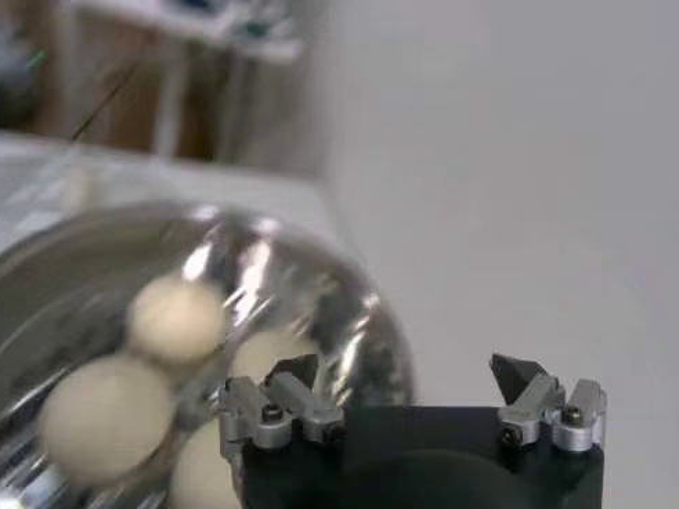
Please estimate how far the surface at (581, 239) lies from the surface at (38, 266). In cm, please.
Approx. 45 centimetres
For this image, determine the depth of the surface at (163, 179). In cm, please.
Approx. 75 centimetres
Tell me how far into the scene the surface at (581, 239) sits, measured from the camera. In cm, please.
Approx. 41 centimetres
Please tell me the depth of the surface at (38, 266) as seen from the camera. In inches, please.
Approx. 14 inches
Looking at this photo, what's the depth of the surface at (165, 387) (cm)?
Approx. 35 centimetres
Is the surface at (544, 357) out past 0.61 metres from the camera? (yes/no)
No
